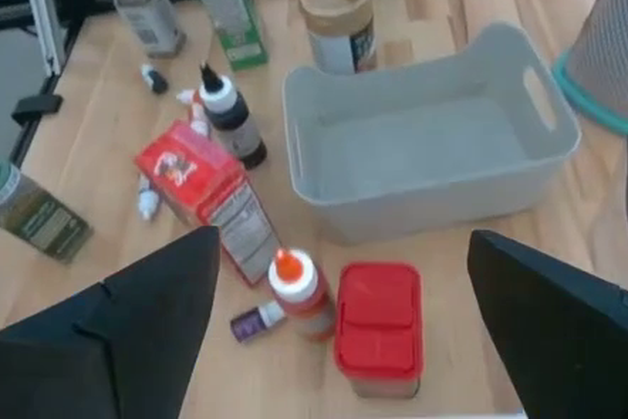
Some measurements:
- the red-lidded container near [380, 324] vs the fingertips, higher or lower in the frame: lower
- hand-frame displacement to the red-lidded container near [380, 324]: 29 mm to the right, 117 mm down and 113 mm forward
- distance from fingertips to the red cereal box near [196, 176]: 195 mm
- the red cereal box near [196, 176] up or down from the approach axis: down
